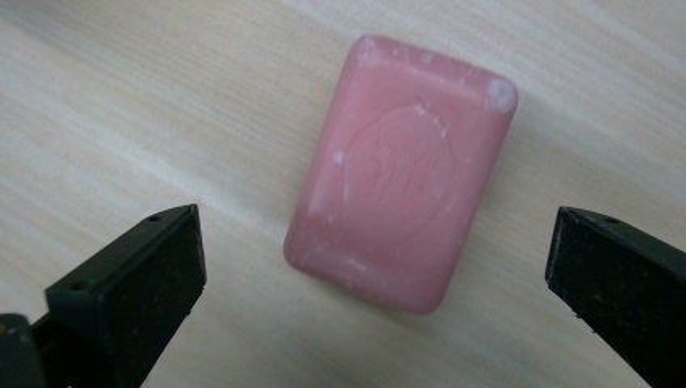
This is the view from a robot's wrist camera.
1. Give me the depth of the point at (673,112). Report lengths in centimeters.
approximately 12.0 cm
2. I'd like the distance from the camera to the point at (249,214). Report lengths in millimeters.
approximately 135 mm
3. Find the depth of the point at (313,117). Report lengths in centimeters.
approximately 13.1 cm
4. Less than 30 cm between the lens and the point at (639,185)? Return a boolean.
true
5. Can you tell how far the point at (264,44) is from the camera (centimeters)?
approximately 13.0 cm
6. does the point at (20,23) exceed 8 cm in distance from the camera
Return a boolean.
true
